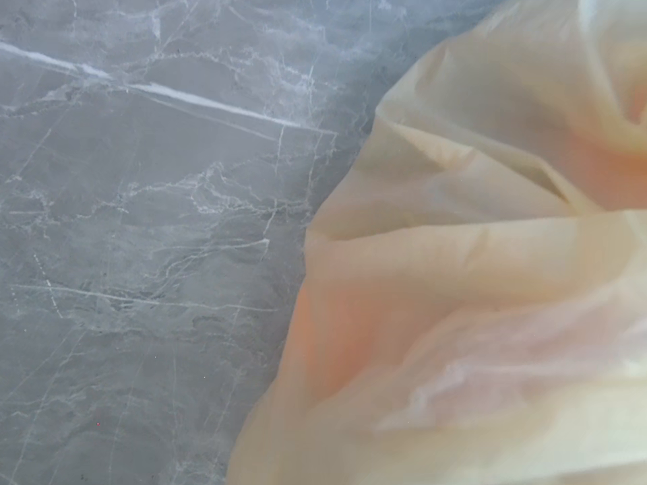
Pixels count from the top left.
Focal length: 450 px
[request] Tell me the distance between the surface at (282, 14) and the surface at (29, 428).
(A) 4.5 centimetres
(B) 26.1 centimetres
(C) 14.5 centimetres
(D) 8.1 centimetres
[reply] B
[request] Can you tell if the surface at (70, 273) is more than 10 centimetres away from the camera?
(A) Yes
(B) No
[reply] A
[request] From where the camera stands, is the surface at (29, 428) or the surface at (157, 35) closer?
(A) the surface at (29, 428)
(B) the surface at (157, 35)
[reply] A
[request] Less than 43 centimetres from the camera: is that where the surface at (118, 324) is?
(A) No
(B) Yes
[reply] B
